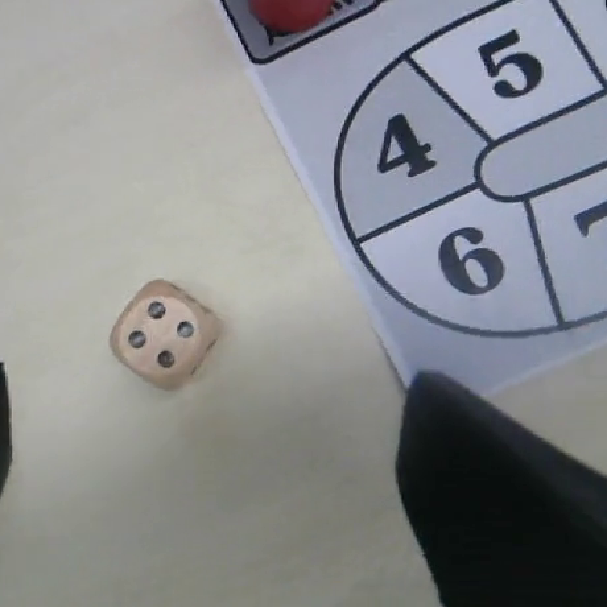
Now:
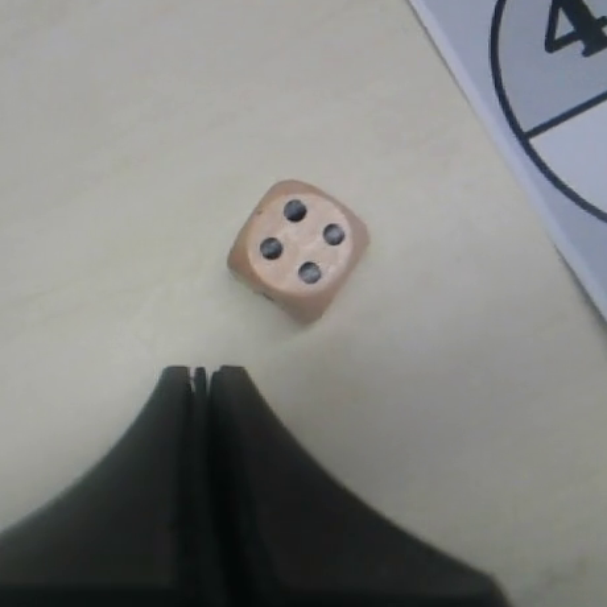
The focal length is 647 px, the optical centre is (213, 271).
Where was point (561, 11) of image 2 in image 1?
[393, 138]
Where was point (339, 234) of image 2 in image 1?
[189, 329]
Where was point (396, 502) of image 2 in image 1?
[241, 534]
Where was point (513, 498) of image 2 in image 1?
[331, 533]
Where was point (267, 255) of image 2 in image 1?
[133, 344]
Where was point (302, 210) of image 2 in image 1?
[162, 310]
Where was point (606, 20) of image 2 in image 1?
[428, 147]
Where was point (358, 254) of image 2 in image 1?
[209, 340]
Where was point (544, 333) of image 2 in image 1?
[363, 402]
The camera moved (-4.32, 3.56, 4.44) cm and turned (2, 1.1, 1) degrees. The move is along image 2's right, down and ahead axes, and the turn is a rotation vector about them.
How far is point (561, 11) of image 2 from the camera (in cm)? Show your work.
In image 1: (393, 138)
Lens distortion: small
Corrected for the turn = (393, 138) rotated by (-2, -1.1, -1) degrees = (376, 159)
Disparity in x = 376 − 561 = -185 px
Pixels from centre = 376 − 213 = 163 px
Depth = (focal length × move right − pixels from centre × move ahead) ÷ disparity = (647 × (-4.32) − 163 × 4.44) ÷ (-185) = (-2795.04 − 723.72) ÷ (-185) = -3518.76 ÷ (-185) = 19.0 cm
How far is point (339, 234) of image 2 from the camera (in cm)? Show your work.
In image 1: (189, 329)
Lens distortion: small
Corrected for the turn = (189, 329) rotated by (-2, -1.1, -1) degrees = (178, 352)
Disparity in x = 178 − 339 = -161 px
Pixels from centre = 178 − 213 = -35 px
Depth = (focal length × move right − pixels from centre × move ahead) ÷ disparity = (647 × (-4.32) − (-35) × 4.44) ÷ (-161) = (-2795.04 − (-155.4)) ÷ (-161) = -2639.64 ÷ (-161) = 16.4 cm
